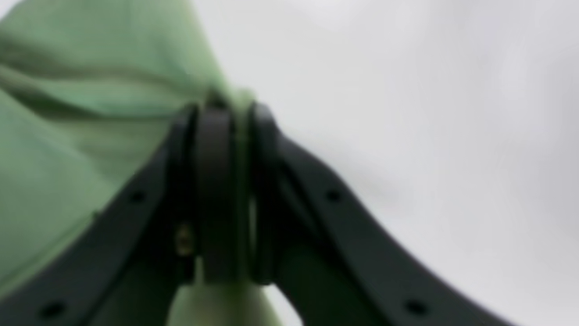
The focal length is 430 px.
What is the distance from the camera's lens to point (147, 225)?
75 millimetres

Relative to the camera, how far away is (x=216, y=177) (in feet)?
0.307

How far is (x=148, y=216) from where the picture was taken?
7.7 centimetres

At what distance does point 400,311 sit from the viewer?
0.196 ft

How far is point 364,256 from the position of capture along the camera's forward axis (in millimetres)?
69

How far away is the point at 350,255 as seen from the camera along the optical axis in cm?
6.9
